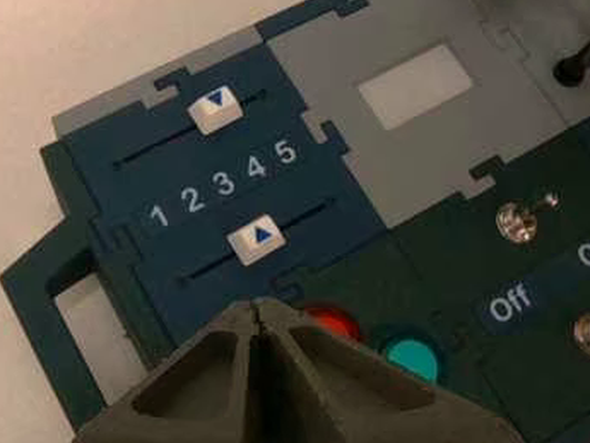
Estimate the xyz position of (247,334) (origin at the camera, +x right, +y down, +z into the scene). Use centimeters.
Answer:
(-0.8, 1.8, 11.7)

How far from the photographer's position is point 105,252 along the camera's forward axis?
0.28 m

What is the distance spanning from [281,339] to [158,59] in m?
0.32

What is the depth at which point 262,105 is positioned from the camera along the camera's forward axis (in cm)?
31.6

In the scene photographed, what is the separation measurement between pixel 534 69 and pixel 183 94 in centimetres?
15.9

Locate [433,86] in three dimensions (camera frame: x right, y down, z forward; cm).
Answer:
(6.0, -6.0, 33.5)

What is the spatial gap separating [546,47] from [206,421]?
309 mm

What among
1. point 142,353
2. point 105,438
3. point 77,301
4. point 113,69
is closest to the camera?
point 105,438

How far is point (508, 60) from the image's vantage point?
34.5 centimetres

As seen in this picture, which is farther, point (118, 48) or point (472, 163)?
point (118, 48)

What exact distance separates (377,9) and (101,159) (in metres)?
0.14

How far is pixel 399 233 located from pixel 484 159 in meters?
0.05

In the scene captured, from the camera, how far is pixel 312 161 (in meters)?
0.31

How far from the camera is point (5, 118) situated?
0.38 meters

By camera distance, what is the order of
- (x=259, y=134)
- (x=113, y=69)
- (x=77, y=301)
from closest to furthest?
(x=259, y=134), (x=77, y=301), (x=113, y=69)

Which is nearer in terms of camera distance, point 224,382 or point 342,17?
point 224,382

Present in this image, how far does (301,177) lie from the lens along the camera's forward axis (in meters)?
0.31

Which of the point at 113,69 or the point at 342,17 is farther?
the point at 113,69

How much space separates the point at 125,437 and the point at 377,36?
282mm

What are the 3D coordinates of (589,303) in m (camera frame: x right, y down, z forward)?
(0.118, 0.033, 0.316)

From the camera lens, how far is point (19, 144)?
378mm

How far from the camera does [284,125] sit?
31.5 cm

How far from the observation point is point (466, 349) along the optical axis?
0.986 ft
